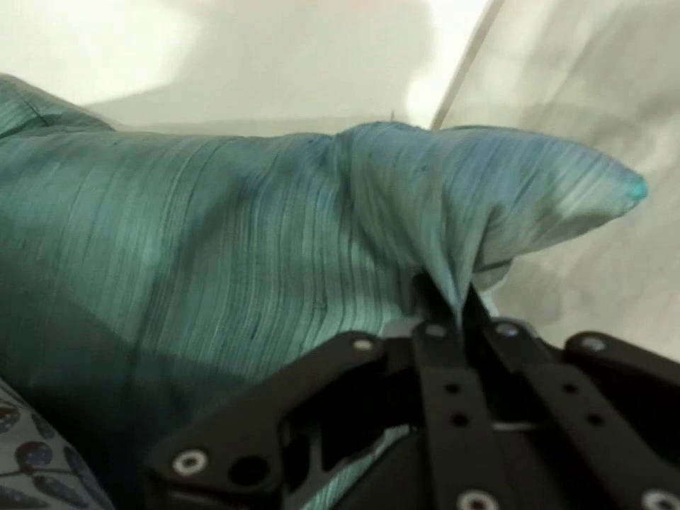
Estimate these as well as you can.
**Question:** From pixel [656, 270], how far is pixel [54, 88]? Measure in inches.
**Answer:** The distance of pixel [656, 270] from pixel [54, 88] is about 14in.

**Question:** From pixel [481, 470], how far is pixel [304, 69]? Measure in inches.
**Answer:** The distance separating pixel [481, 470] and pixel [304, 69] is roughly 13in.

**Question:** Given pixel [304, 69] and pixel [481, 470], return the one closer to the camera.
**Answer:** Between pixel [481, 470] and pixel [304, 69], the nearer to the camera turns out to be pixel [481, 470].

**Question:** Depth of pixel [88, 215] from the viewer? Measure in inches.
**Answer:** The distance from the camera to pixel [88, 215] is 9in.

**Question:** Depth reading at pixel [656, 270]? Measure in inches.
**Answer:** Seen from the camera, pixel [656, 270] lies at a depth of 9in.

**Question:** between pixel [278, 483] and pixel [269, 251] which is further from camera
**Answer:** In this photo, of pixel [278, 483] and pixel [269, 251], the more distant one is pixel [269, 251].

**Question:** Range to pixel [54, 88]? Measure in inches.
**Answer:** From the viewpoint of this photo, pixel [54, 88] is 13in away.

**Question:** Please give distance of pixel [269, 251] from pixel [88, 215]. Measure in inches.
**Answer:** The direct distance between pixel [269, 251] and pixel [88, 215] works out to 4in.

